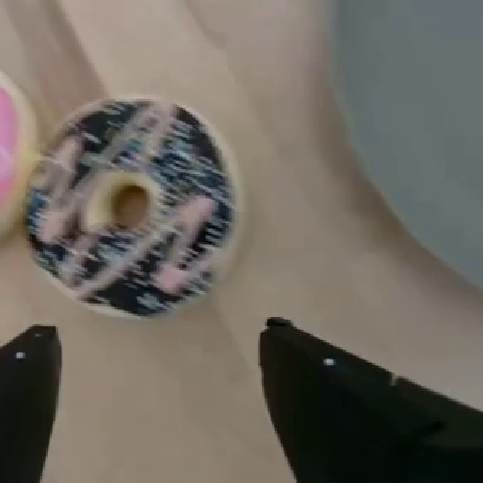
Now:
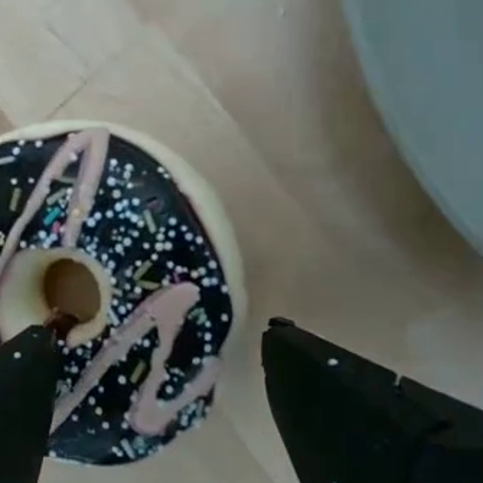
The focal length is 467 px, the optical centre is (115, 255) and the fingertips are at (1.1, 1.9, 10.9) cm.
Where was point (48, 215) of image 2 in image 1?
[131, 148]
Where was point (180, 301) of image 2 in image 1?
[202, 207]
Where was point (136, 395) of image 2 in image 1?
[163, 263]
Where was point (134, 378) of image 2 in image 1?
[165, 254]
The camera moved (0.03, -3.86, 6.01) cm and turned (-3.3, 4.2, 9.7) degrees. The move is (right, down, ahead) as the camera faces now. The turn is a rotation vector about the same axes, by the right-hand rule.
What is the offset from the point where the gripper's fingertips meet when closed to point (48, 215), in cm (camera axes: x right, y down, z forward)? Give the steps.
In image 1: (131, 148)
Lens distortion: small
With the camera's turn undone = (131, 148) rotated by (3.3, -4.2, -9.7) degrees = (76, 121)
Parallax in y = 121 − 215 = -94 px
Pixels from centre = 121 − 255 = -134 px
Depth = (focal length × move down − pixels from centre × move ahead) ÷ parallax = (467 × (-3.86) − (-134) × 6.01) ÷ (-94) = (-1802.62 − (-805.34)) ÷ (-94) = -997.28 ÷ (-94) = 10.6 cm
Right of the camera = (x − centre x) × depth ÷ focal length = (48 − 115) × 10.6 ÷ 467 = -1.5 cm
Down from the camera = (y − centre y) × depth ÷ focal length = (215 − 255) × 10.6 ÷ 467 = -0.9 cm
From the fingertips = (right, down, depth) − fingertips = (-1.5, -0.9, 10.6) − (1.1, 1.9, 10.9) = (-2.6, -2.8, -0.3) cm
Is that point where the fingertips would close? no
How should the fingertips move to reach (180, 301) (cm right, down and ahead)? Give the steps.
In image 1: (202, 207)
Lens distortion: small
With the camera's turn undone = (202, 207) rotated by (3.3, -4.2, -9.7) degrees = (156, 169)
Parallax in y = 169 − 301 = -132 px
Pixels from centre = 169 − 255 = -86 px
Depth = (focal length × move down − pixels from centre × move ahead) ÷ parallax = (467 × (-3.86) − (-86) × 6.01) ÷ (-132) = (-1802.62 − (-516.86)) ÷ (-132) = -1285.76 ÷ (-132) = 9.7 cm
Right of the camera = (x − centre x) × depth ÷ focal length = (180 − 115) × 9.7 ÷ 467 = 1.4 cm
Down from the camera = (y − centre y) × depth ÷ focal length = (301 − 255) × 9.7 ÷ 467 = 1.0 cm
From the fingertips = (right, down, depth) − fingertips = (1.4, 1.0, 9.7) − (1.1, 1.9, 10.9) = (0.3, -0.9, -1.2) cm
Is that point where the fingertips would close? maybe
